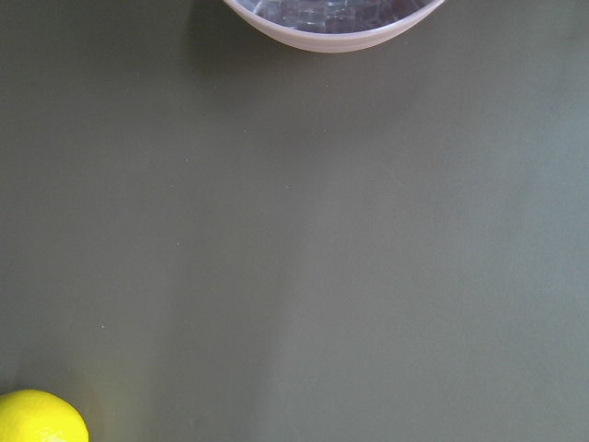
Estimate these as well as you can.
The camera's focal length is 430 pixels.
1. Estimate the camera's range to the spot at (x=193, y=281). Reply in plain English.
The distance between the lens and the spot at (x=193, y=281) is 35 centimetres.
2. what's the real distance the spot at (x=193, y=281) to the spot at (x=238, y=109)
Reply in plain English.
Measured in 3D, the distance from the spot at (x=193, y=281) to the spot at (x=238, y=109) is 15 centimetres.
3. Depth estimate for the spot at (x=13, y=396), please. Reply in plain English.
In camera coordinates, the spot at (x=13, y=396) has a depth of 33 centimetres.
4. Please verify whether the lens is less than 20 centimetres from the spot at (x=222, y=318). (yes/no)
no
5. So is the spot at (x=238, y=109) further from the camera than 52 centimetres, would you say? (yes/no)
no
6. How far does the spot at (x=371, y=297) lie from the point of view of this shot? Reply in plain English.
The z-distance from the camera to the spot at (x=371, y=297) is 34 centimetres.
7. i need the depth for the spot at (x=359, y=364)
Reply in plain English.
From where the picture was taken, the spot at (x=359, y=364) is about 34 centimetres away.
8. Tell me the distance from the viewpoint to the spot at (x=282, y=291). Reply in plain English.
From where the picture was taken, the spot at (x=282, y=291) is about 35 centimetres away.
